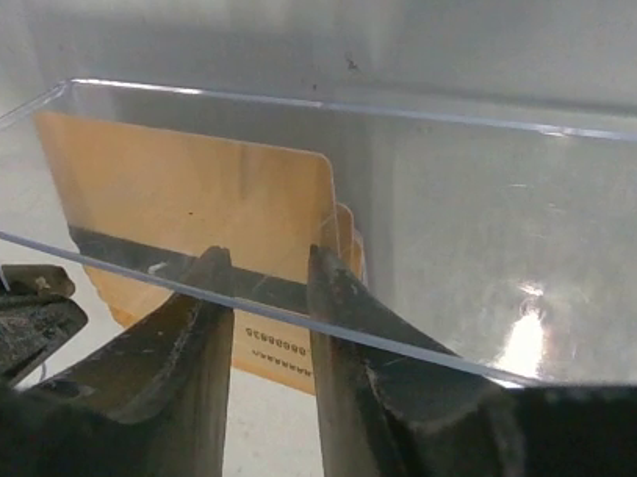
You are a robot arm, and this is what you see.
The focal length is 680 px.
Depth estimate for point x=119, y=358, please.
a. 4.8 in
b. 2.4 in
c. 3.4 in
c
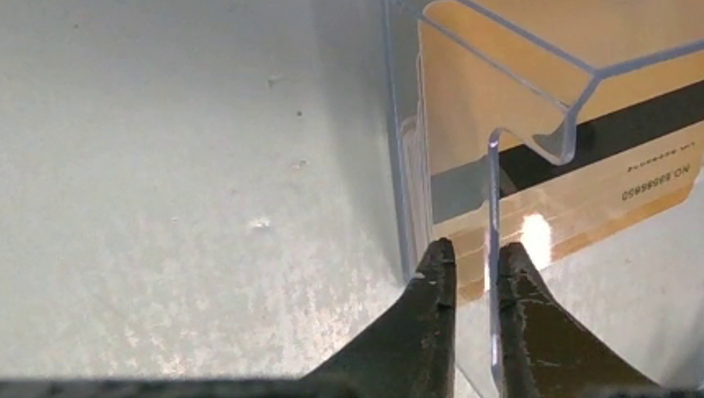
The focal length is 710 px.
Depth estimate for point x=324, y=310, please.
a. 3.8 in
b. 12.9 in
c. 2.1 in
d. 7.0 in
d
